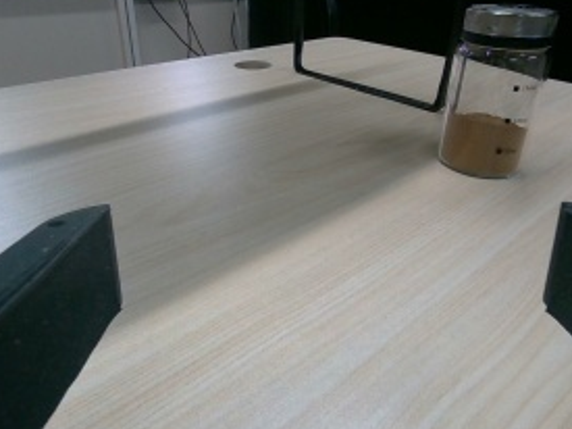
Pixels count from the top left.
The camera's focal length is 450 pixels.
**Question:** How wide does the spice jar measure (centimeters)?
**Answer:** I'd put it at 5.5 cm.

**Question:** Tell me how long the spice jar is, end to end. Measure in centimeters.
**Answer:** Maybe 10.8 cm.

